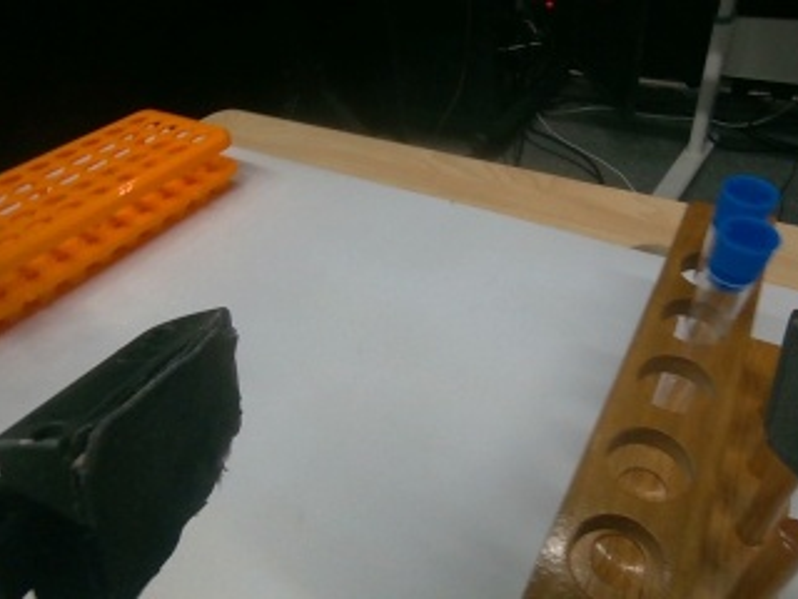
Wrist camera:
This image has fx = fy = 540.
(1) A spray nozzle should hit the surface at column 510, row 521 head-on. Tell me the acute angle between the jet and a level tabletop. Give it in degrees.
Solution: 90 degrees.
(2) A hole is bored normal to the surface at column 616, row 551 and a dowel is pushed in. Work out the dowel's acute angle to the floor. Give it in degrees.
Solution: 77 degrees.
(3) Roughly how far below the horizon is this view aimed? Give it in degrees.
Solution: 41 degrees.
